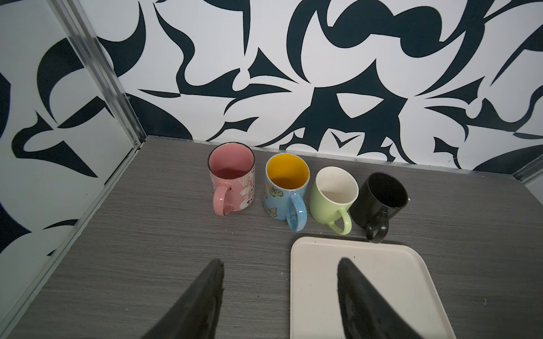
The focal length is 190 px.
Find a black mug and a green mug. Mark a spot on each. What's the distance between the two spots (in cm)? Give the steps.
Black mug: at (383, 189), depth ≈ 42.2 cm
Green mug: at (334, 191), depth ≈ 42.1 cm
Gap in the image plane ≈ 10.9 cm
Depth gap = 42.2 - 42.1 = 0.1 cm
Total distance = sqrt(gap in the image plane^2 + depth gap^2) = sqrt(10.9^2 + 0.1^2) = 10.9 cm
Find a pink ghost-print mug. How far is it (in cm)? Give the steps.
Pixel: (230, 160)
Edge pixels: (228, 142), (237, 210)
Size in the image = sqrt((237 - 228)^2 + (210 - 142)^2) = 69 px
Real size ≈ 13.4 cm
Distance from the camera = focal length * real size / size in the image = 190 * 13.4 / 69 = 36.9 cm
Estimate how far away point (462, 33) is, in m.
0.368
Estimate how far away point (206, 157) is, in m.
0.508
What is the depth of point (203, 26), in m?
0.378
